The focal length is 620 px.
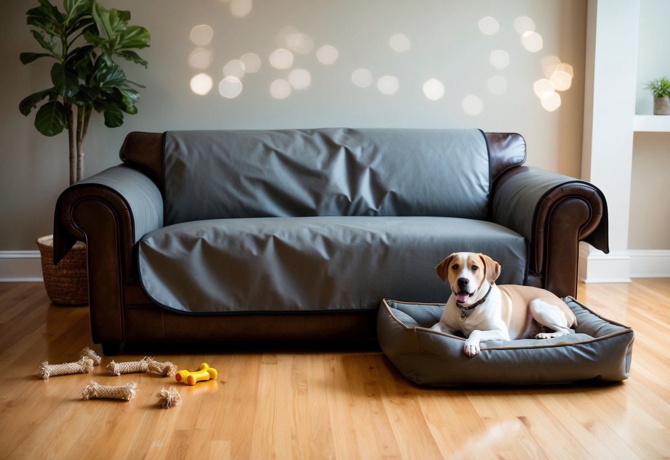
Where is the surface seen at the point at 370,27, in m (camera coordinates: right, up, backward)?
(0.21, 1.17, -3.61)

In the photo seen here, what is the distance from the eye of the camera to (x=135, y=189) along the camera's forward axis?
8.57 feet

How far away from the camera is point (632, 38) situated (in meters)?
3.61

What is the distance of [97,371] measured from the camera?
234 cm

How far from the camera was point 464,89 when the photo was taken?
12.1ft

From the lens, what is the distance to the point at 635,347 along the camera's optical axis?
257 centimetres

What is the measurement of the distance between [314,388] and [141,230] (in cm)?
97

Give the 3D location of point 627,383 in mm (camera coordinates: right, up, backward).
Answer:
(1027, -539, -2186)

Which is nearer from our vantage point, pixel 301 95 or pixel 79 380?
pixel 79 380

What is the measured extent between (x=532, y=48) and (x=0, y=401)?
3.26m

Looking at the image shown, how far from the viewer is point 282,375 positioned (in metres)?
2.28

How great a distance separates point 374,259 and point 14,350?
153cm

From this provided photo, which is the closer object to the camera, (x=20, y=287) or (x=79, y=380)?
(x=79, y=380)

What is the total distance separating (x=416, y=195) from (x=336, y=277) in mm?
785

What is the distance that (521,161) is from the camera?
3221mm

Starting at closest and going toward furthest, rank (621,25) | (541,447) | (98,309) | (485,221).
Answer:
(541,447)
(98,309)
(485,221)
(621,25)

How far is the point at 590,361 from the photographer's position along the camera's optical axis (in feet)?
6.82

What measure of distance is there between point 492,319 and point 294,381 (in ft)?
2.42

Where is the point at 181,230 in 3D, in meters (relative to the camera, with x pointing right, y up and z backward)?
(-0.62, 0.00, -2.53)

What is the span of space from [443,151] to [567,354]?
1.36 meters

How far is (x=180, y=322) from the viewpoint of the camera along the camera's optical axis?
97.6 inches

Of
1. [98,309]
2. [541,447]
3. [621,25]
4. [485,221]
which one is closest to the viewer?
[541,447]

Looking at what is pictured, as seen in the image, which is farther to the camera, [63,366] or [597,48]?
[597,48]
